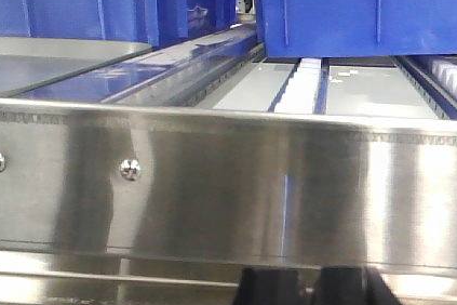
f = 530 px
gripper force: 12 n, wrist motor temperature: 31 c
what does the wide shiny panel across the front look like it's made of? it looks like it's made of brushed metal, probably steel.
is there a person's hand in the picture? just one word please no
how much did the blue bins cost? can't tell from the photo
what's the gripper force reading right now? 12 n
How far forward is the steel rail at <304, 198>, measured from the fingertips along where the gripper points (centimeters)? Approximately 9.3 cm.
